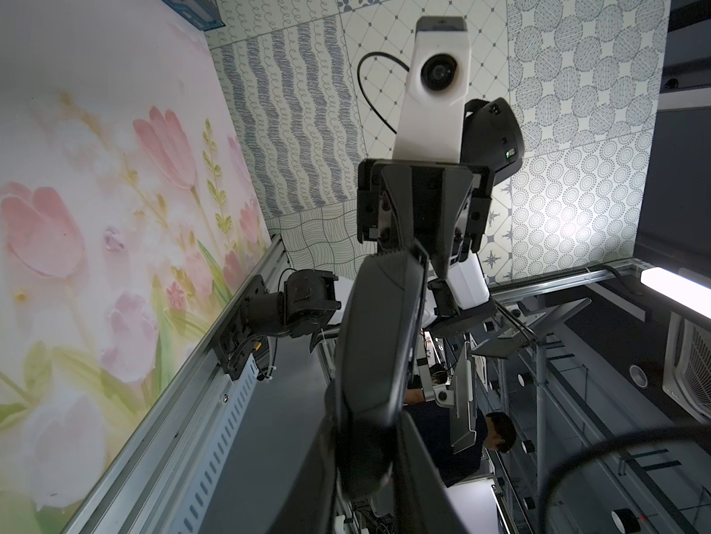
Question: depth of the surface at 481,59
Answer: 639 mm

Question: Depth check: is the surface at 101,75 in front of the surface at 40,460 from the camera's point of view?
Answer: No

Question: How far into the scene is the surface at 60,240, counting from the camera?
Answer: 241 mm

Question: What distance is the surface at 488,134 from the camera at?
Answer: 260 mm

